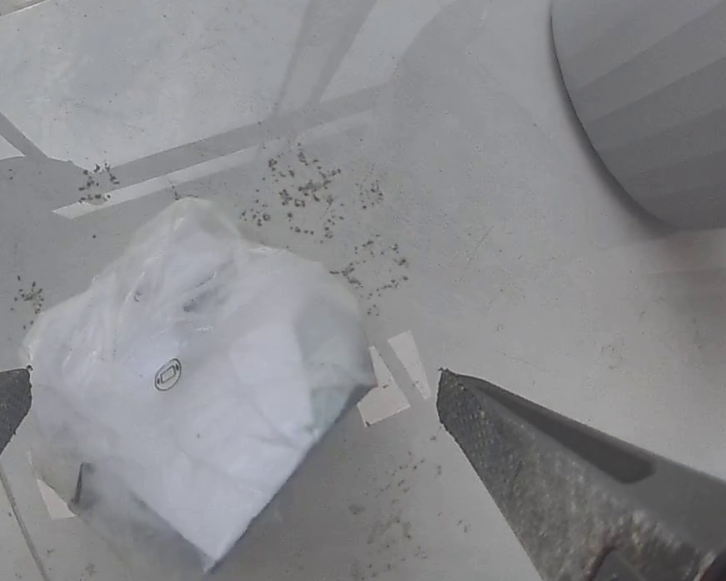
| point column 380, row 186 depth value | 183mm. |
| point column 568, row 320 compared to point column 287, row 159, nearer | Point column 287, row 159. |
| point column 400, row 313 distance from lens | 185mm. |
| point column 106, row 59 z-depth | 142mm. |
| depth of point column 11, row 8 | 124mm. |
